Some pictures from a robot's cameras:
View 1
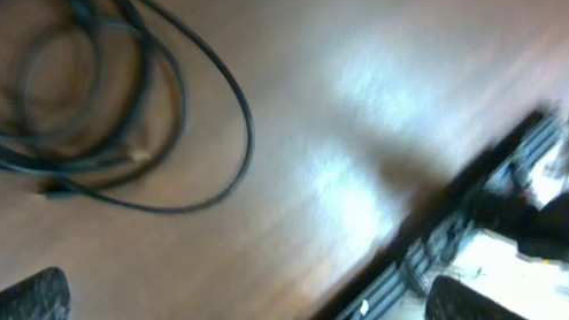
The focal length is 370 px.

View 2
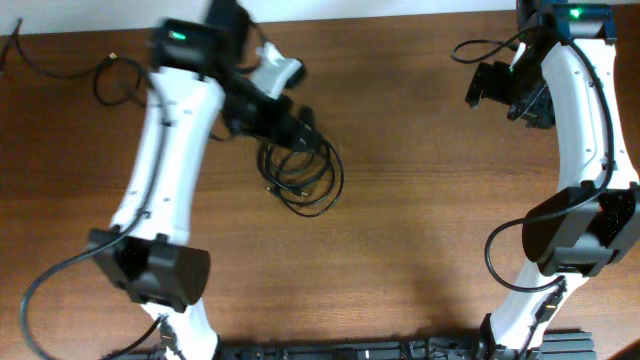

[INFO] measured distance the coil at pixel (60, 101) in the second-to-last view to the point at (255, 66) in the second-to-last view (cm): 16.9
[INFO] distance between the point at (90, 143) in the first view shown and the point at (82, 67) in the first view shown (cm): 6.0
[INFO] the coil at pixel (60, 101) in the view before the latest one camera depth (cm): 27.2
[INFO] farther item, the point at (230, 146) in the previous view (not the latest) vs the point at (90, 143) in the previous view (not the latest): point at (230, 146) in the previous view (not the latest)
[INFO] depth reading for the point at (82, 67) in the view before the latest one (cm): 27.4
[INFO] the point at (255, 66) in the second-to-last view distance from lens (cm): 35.0
